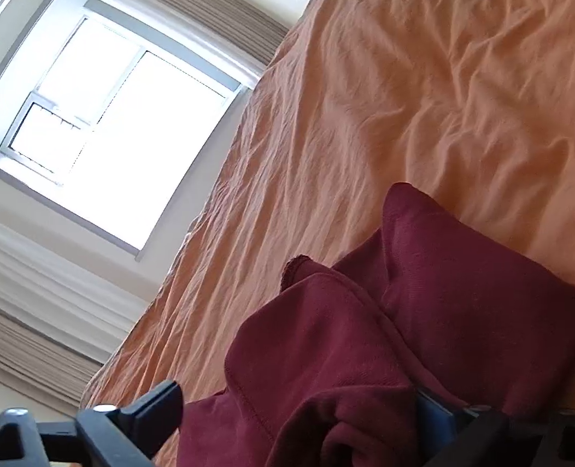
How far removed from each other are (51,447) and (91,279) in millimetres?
2803

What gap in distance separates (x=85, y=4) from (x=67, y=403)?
3220 millimetres

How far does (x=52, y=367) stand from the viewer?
2.501 metres

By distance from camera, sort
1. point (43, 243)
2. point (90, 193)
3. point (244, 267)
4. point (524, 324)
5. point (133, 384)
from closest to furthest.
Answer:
point (524, 324) → point (244, 267) → point (133, 384) → point (43, 243) → point (90, 193)

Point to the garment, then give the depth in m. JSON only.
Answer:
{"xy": [395, 347], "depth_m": 0.153}

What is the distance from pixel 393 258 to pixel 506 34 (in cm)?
21.2

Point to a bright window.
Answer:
[100,124]

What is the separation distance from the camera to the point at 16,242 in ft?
7.685

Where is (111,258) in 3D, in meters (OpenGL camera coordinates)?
(-1.230, -0.150, -2.652)

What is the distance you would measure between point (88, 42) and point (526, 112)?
142.96 inches

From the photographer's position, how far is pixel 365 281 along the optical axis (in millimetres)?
262

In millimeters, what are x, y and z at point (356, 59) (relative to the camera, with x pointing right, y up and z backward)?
(81, 210, -448)

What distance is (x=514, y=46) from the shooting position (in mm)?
246

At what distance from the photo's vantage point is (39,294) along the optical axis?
244.5 centimetres

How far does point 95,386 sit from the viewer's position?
82.3 centimetres

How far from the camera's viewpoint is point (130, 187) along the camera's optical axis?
10.341 ft

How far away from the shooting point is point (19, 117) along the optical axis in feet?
9.249

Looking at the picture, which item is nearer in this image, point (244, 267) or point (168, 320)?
point (244, 267)
